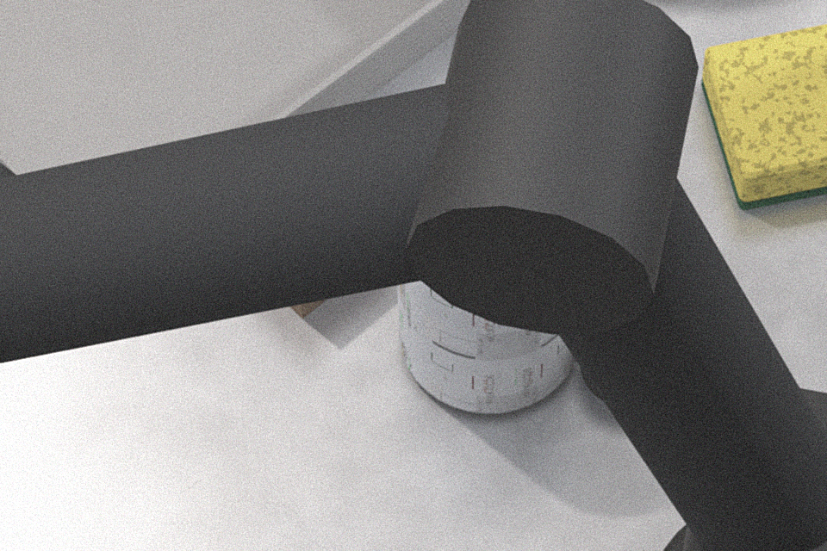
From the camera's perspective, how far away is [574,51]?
3.686ft

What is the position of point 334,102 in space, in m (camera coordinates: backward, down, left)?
(-1.539, -0.073, 0.033)

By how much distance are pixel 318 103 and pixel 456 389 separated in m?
0.144

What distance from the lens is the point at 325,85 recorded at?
60.01 inches

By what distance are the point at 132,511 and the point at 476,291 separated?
14.06 inches

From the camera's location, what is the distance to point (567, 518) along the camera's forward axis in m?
1.463

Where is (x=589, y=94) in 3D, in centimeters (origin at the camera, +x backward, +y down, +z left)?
(-111.6, -5.5, -5.3)

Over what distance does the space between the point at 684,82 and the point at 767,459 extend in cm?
17.0

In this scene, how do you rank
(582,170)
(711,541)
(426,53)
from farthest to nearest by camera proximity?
(426,53) > (711,541) > (582,170)

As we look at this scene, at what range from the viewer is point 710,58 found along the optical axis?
1.534 meters

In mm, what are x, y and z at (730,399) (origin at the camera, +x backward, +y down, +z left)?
(-1225, 41, -106)

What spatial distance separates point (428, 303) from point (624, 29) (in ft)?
1.007

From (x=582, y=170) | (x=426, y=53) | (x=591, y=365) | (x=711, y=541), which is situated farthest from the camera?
(x=426, y=53)

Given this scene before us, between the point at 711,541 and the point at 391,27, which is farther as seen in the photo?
the point at 391,27

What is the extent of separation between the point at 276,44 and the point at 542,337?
21.1cm

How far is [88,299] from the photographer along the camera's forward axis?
3.836 feet

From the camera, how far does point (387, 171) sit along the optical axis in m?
1.135

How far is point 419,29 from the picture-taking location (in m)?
1.548

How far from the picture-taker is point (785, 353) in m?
1.498

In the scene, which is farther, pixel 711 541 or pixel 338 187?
pixel 711 541

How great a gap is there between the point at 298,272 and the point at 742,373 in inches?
6.50

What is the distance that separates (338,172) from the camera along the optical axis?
113.9cm

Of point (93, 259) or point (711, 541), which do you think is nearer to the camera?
point (93, 259)
